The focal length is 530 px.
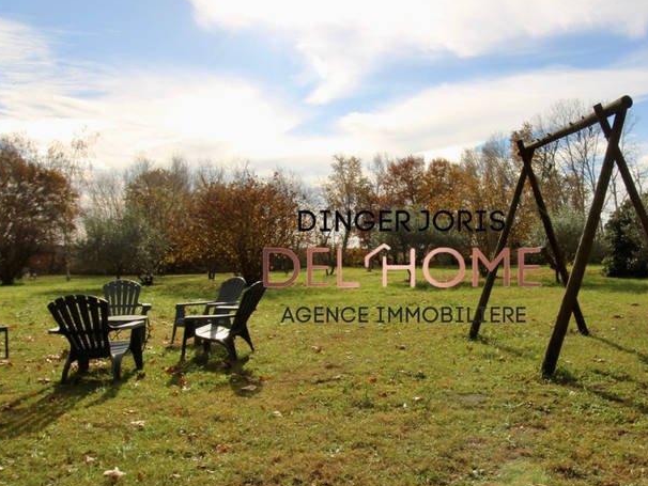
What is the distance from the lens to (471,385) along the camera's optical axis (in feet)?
20.7

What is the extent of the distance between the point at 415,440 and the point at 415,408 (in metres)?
0.91

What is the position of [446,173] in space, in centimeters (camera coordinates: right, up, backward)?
(1038, 575, -4399)

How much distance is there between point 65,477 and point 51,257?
39.6 metres

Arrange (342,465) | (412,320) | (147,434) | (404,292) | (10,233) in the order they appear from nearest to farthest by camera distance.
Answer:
1. (342,465)
2. (147,434)
3. (412,320)
4. (404,292)
5. (10,233)

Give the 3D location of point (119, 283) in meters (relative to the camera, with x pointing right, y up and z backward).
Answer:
(-3.74, -0.80, -10.63)

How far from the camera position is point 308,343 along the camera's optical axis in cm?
936

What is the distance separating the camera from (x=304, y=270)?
2659 centimetres

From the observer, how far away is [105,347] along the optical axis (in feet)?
23.4

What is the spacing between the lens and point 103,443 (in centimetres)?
495

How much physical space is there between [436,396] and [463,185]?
21.8 m

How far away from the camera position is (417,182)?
151 ft

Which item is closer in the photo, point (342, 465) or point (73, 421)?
point (342, 465)

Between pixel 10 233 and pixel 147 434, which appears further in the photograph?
pixel 10 233

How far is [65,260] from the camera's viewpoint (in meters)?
38.9

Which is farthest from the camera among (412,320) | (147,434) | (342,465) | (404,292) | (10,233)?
(10,233)

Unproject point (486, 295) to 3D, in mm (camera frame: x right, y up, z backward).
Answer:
(2863, -931, -9040)

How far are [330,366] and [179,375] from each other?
2.02 m

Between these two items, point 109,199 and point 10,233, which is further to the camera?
point 109,199

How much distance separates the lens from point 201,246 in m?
22.5

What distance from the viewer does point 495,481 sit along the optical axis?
3759 millimetres

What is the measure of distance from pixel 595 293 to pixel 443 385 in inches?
445

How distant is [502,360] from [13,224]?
35393mm
